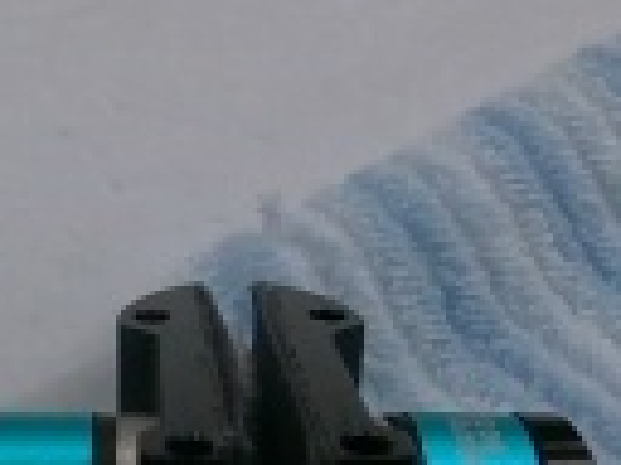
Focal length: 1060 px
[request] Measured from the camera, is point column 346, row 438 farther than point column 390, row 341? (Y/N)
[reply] N.
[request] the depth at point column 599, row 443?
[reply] The distance from the camera to point column 599, row 443 is 0.107 m.
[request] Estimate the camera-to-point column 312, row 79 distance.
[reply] From the lens, point column 312, row 79 is about 0.153 m away.
